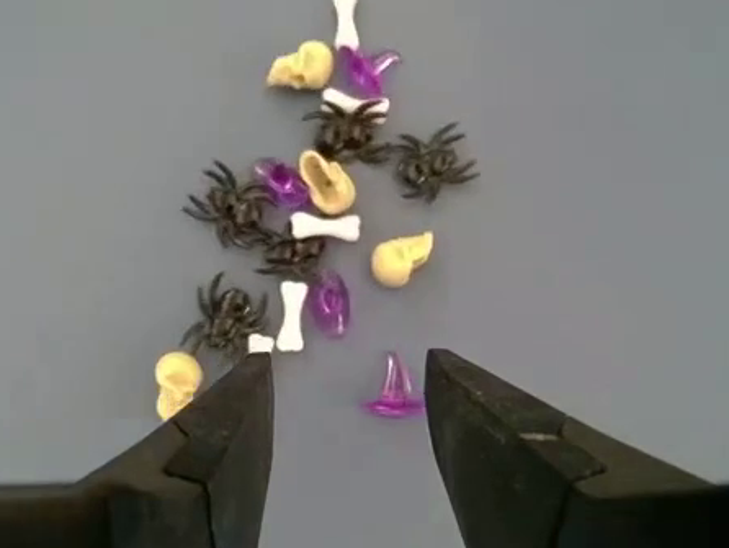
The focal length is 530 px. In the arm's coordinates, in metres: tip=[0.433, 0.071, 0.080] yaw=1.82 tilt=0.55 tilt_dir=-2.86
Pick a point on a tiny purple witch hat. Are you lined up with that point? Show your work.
Tiny purple witch hat: pixel (393, 406)
Going straight down, the gripper lands at: (331, 393)
Error right in the picture ~ 0.022 m
Error up in the picture ~ -0.004 m
Picture right, in the arm's axes = (cos(yaw), sin(yaw)) = (cos(1.82), sin(1.82)) = (-0.247, 0.969)
Picture up, in the arm's axes = (-sin(yaw), cos(yaw)) = (-0.969, -0.247)
Move = error right * picture right + error up * picture up = 0.022 * (-0.247, 0.969) + (-0.004) * (-0.969, -0.247) = (-0.002, 0.022) m
Goal = tip + move = (0.433, 0.071) + (-0.002, 0.022) = (0.431, 0.093) m
Length of the move = sqrt((-0.002)**2 + 0.022**2) = 0.022 m
Lined up (within 0.02 m)? 0.022 >= 0.02, so no
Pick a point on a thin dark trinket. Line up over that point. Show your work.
Thin dark trinket: pixel (430, 169)
Going straight down, the gripper lands at: (331, 393)
Error right in the picture ~ 0.037 m
Error up in the picture ~ 0.081 m
Picture right, in the arm's axes = (cos(yaw), sin(yaw)) = (cos(1.82), sin(1.82)) = (-0.247, 0.969)
Picture up, in the arm's axes = (-sin(yaw), cos(yaw)) = (-0.969, -0.247)
Move = error right * picture right + error up * picture up = 0.037 * (-0.247, 0.969) + 0.081 * (-0.969, -0.247) = (-0.088, 0.016) m
Goal = tip + move = (0.433, 0.071) + (-0.088, 0.016) = (0.345, 0.087) m
Length of the move = sqrt((-0.088)**2 + 0.016**2) = 0.089 m
Lined up already (within 0.02 m)? 0.089 >= 0.02, so no
